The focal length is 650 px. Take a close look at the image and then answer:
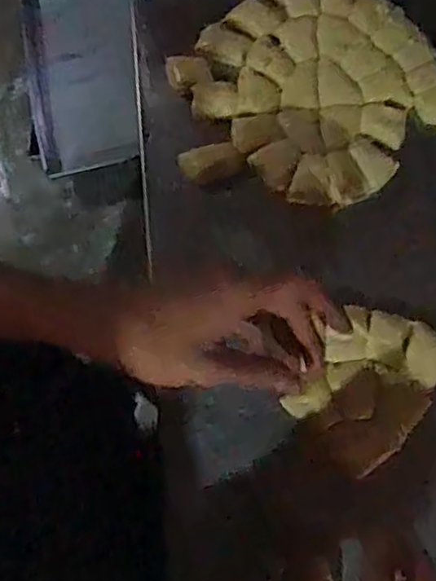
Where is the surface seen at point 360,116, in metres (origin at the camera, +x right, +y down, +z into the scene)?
(0.119, -0.146, 0.523)

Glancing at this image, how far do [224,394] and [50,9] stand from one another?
4.053 ft

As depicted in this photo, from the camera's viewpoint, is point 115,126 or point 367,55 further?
point 115,126

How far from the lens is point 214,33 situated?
1.770 ft

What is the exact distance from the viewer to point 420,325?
49.3cm

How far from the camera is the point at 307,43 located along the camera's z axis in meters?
0.534

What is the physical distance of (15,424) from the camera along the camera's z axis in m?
0.482

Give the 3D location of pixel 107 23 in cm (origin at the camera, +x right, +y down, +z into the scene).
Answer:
(-25.0, -60.3, 141.6)

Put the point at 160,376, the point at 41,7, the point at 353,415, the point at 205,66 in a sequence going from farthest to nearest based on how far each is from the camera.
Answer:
the point at 41,7
the point at 205,66
the point at 353,415
the point at 160,376

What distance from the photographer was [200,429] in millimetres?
505

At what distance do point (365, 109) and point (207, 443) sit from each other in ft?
0.968

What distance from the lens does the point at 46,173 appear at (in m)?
1.404

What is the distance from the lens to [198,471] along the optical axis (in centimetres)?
51.0

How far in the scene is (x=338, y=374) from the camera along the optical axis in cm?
49.1

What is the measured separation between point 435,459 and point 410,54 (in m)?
0.328

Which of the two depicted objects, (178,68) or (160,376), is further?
(178,68)

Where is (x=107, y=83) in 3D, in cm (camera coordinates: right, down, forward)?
(-25.0, -47.2, 144.7)

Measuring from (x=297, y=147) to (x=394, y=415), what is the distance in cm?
22.1

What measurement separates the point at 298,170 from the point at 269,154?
0.092 ft

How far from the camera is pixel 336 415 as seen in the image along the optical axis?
0.490m

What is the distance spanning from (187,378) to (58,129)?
1.203 metres

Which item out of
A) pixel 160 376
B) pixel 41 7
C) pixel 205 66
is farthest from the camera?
pixel 41 7

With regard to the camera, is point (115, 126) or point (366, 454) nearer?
point (366, 454)
